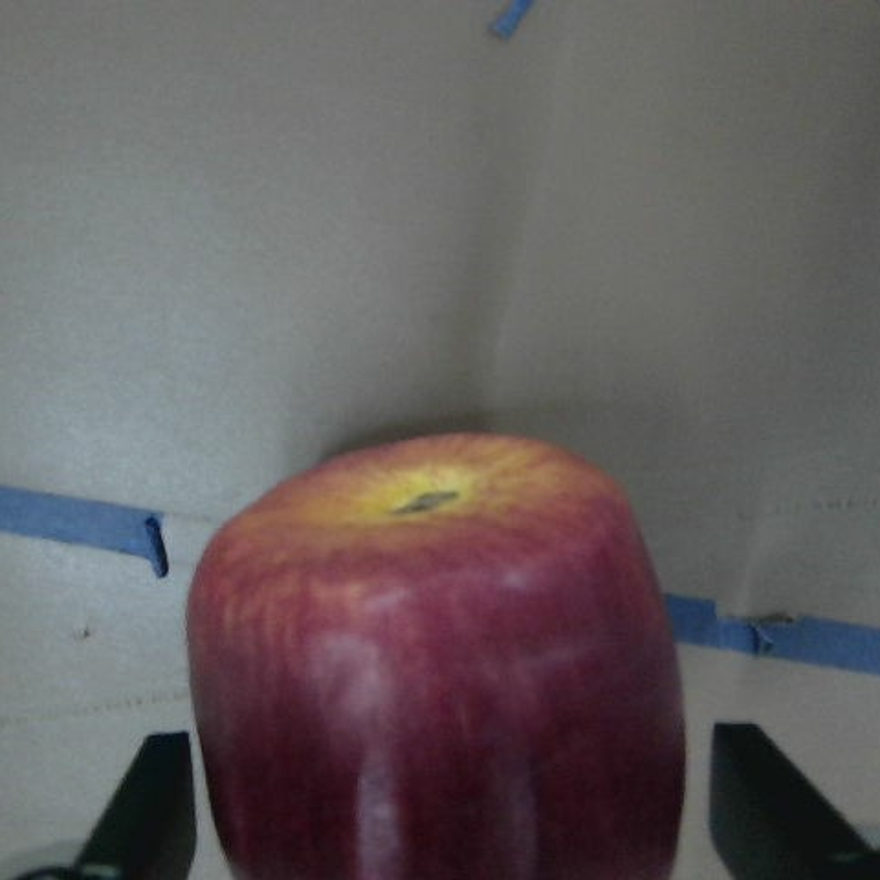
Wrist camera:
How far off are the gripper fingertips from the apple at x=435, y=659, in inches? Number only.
2.2
